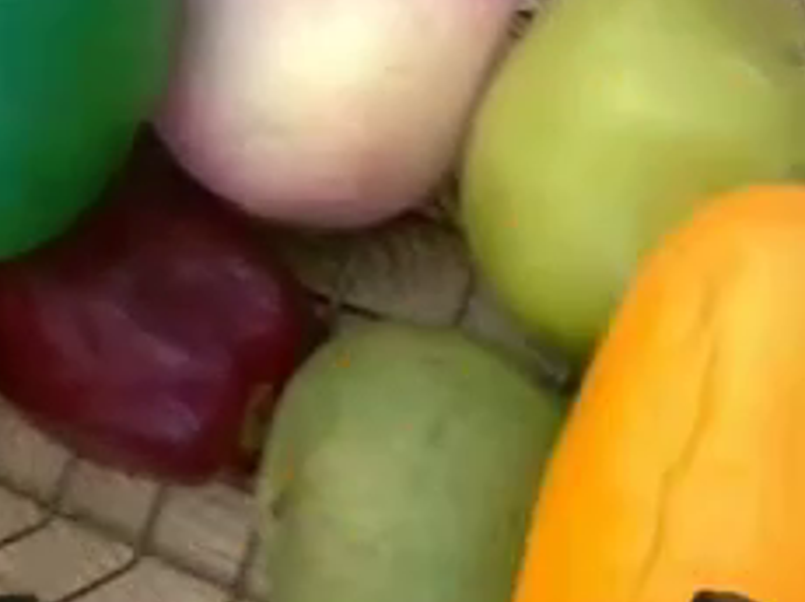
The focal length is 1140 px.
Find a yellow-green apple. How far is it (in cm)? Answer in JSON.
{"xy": [666, 110], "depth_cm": 18.1}
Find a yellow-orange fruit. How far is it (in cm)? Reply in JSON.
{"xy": [736, 565], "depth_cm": 14.4}
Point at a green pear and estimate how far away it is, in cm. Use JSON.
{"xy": [393, 519], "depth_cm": 19.9}
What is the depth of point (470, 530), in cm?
19.7
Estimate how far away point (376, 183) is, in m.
0.212
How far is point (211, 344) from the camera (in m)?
0.227
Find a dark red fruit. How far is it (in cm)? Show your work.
Pixel: (145, 337)
Edge pixels: (33, 421), (271, 249)
Span in the image = √((271 - 33)² + (421 - 249)²) = 294 px
Real span ≈ 6.1 cm
Distance = focal length · real span / span in the image = 1140 · 6.1 / 294 = 23.7 cm
